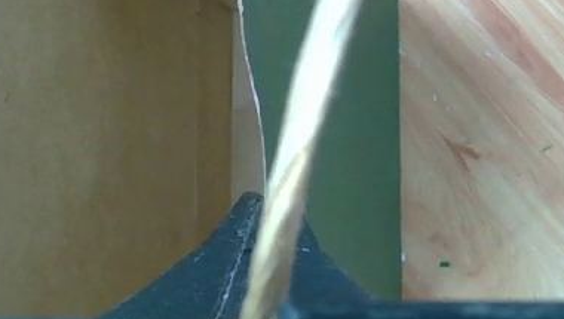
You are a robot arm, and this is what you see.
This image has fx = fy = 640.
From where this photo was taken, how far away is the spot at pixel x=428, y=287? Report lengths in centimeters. 37.4 cm.
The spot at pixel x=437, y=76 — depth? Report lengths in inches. 15.1 in.
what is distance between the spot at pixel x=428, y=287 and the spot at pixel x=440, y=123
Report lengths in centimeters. 9.7 cm.
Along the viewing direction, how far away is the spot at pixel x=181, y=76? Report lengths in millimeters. 345 mm.
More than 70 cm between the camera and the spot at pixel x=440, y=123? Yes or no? No.
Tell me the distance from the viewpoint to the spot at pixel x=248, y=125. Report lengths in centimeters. 40.9 cm.
